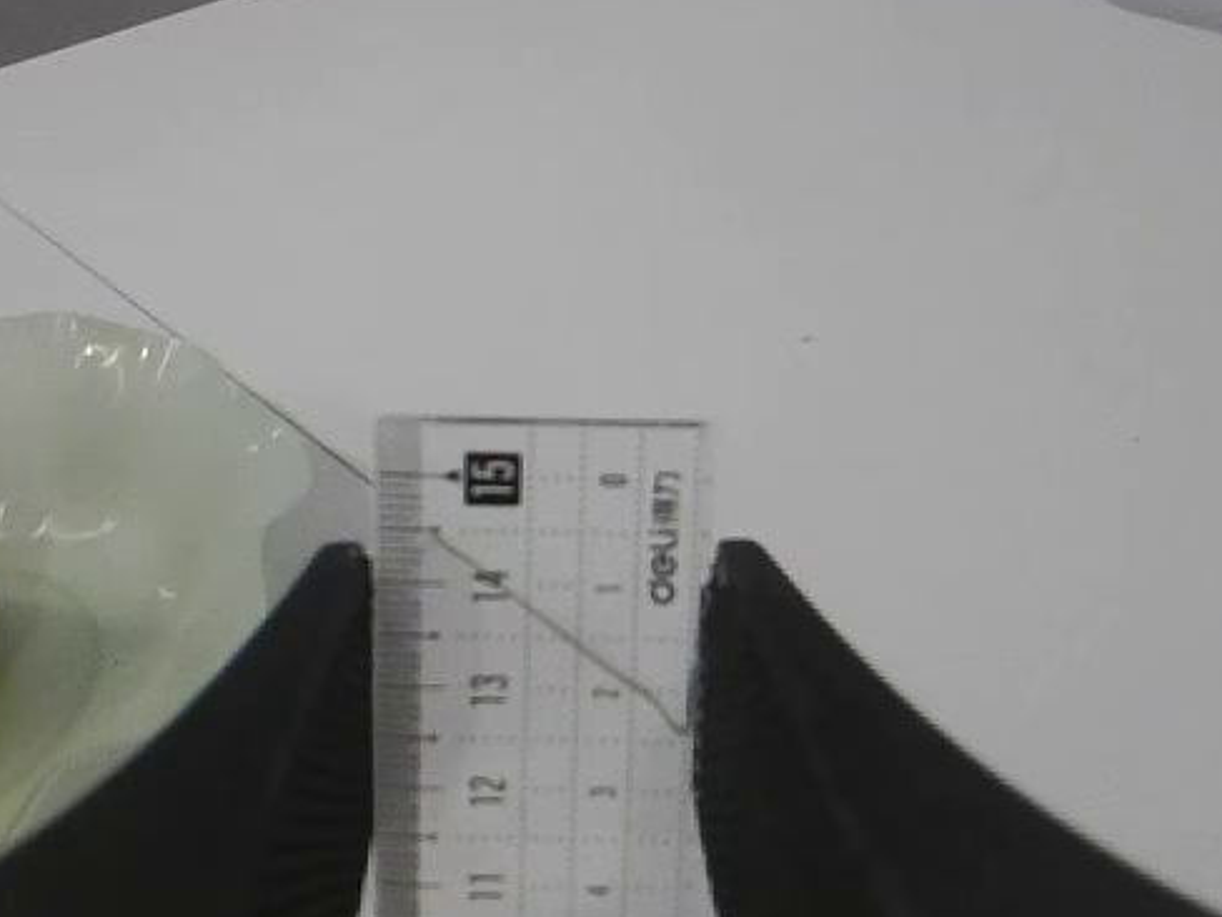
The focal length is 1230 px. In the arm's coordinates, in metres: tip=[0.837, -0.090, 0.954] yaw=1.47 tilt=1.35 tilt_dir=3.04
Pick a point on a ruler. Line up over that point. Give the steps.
Ruler: at (539, 697)
Going straight down, the gripper lands at: (530, 580)
Offset right in the image: about 0.001 m
Offset up in the image: about -0.010 m
Image right, in the arm's axes = (cos(yaw), sin(yaw)) = (cos(1.47), sin(1.47)) = (0.101, 0.995)
Image up, in the arm's axes = (-sin(yaw), cos(yaw)) = (-0.995, 0.101)
Move = offset right * image right + offset up * image up = 0.001 * (0.101, 0.995) + (-0.010) * (-0.995, 0.101) = (0.010, 0.000) m
Target = tip + move = (0.837, -0.090) + (0.010, 0.000) = (0.847, -0.090) m
Length of the move = sqrt(0.010^2 + 0.000^2) = 0.010 m
Already lined up (within 0.02 m)? 0.010 < 0.02, so yes
